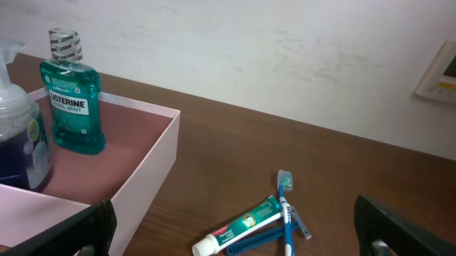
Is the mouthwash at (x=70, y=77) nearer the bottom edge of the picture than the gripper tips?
No.
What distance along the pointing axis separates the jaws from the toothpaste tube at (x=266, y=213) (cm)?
Along where the gripper points, the separation between its tips and the toothpaste tube at (x=266, y=213) is 16.0 centimeters.
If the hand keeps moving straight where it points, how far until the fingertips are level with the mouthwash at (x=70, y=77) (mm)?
The axial distance from the jaws to the mouthwash at (x=70, y=77) is 218 millimeters.
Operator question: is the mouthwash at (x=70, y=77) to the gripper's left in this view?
yes
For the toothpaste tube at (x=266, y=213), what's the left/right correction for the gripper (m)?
The lateral move that lines the hand up with the toothpaste tube at (x=266, y=213) is 0.053 meters to the right.
